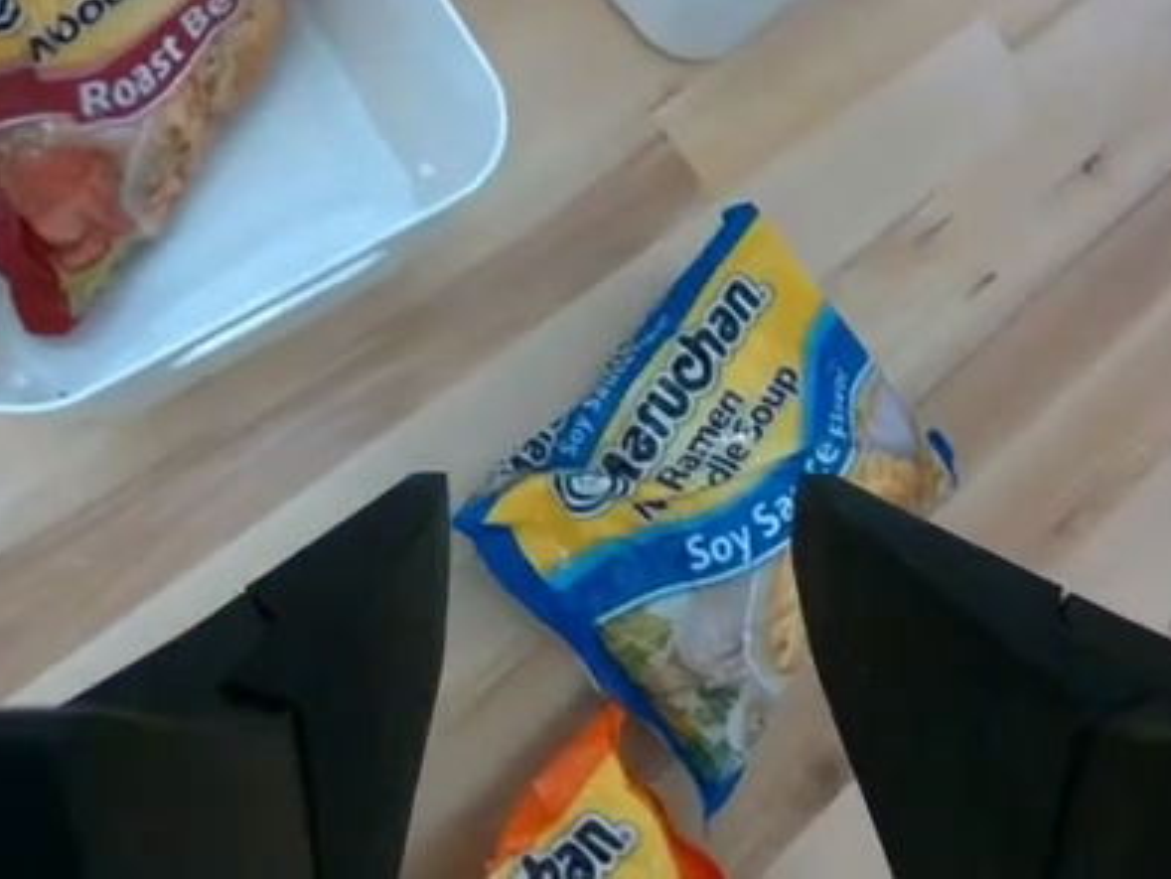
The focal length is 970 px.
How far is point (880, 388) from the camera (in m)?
0.292
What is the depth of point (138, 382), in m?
0.220
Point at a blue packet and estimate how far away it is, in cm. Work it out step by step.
Location: (719, 478)
Edge pixels: (585, 667), (866, 347)
Size in the image = sqrt((866 - 585)**2 + (667 - 347)**2) = 426 px
Actual size ~ 12.7 cm
Depth = focal length * actual size / size in the image = 970 * 12.7 / 426 = 28.9 cm
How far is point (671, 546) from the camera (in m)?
0.265
